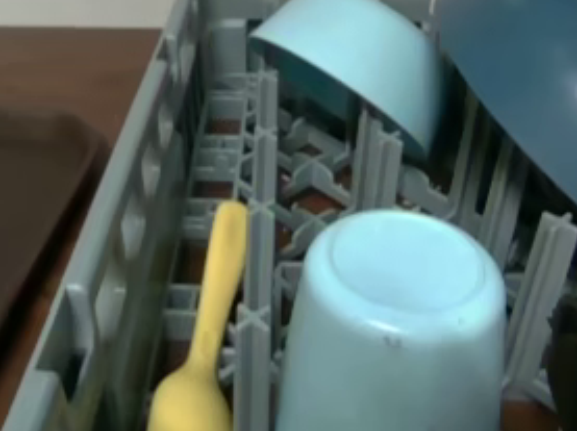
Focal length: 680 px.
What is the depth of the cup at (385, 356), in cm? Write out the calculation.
Real size ≈ 6.1 cm
Endpoints: (286, 348), (502, 367)
Size in pixels = √((502 − 286)² + (367 − 348)²) = 217 px
Depth = focal length × real size / size in pixels = 680 × 6.1 / 217 = 19.1 cm
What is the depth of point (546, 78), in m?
0.252
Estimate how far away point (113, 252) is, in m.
0.237
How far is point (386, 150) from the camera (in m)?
0.288
